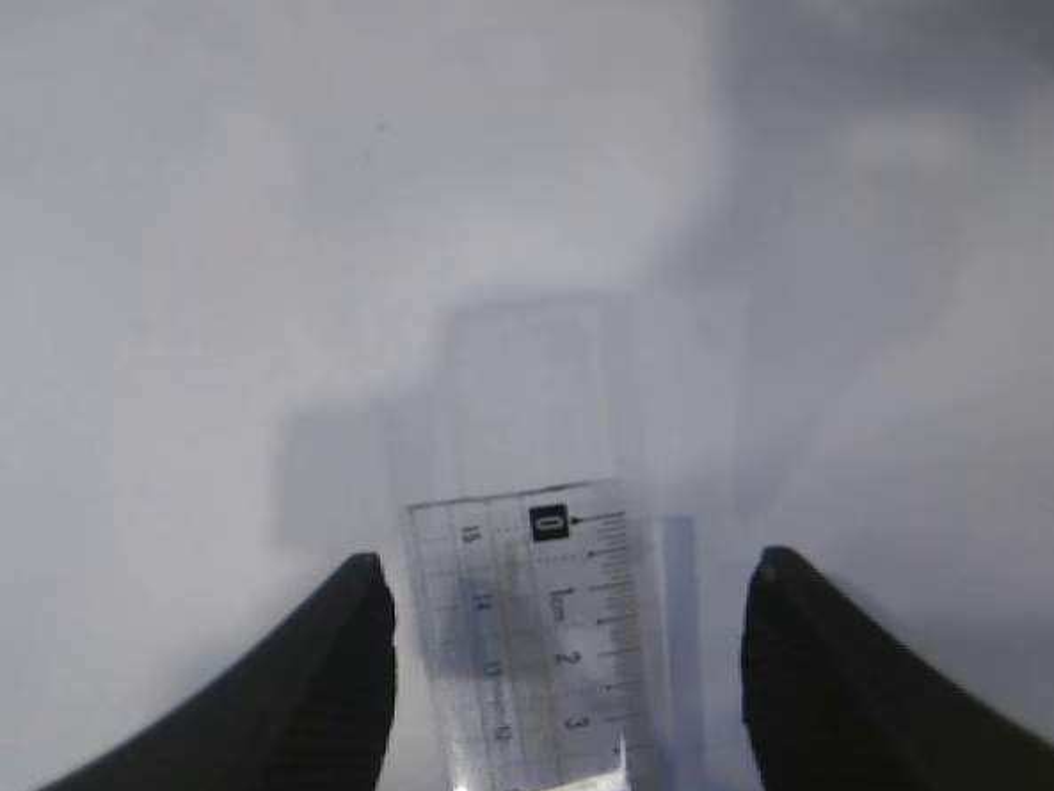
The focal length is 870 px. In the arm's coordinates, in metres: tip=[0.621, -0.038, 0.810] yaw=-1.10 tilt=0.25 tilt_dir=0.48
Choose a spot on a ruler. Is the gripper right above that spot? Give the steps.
Ruler: at (534, 658)
Spot straight below the gripper: (563, 574)
Offset right in the image: about -0.004 m
Offset up in the image: about -0.012 m
Image right, in the arm's axes = (cos(yaw), sin(yaw)) = (cos(-1.10), sin(-1.10)) = (0.454, -0.891)
Image up, in the arm's axes = (-sin(yaw), cos(yaw)) = (0.891, 0.454)
Move = offset right * image right + offset up * image up = -0.004 * (0.454, -0.891) + (-0.012) * (0.891, 0.454) = (-0.013, -0.002) m
Target = tip + move = (0.621, -0.038) + (-0.013, -0.002) = (0.608, -0.040) m
Distance to move = sqrt((-0.013)^2 + (-0.002)^2) = 0.013 m
Lined up (within 0.02 m)? 0.013 < 0.02, so yes
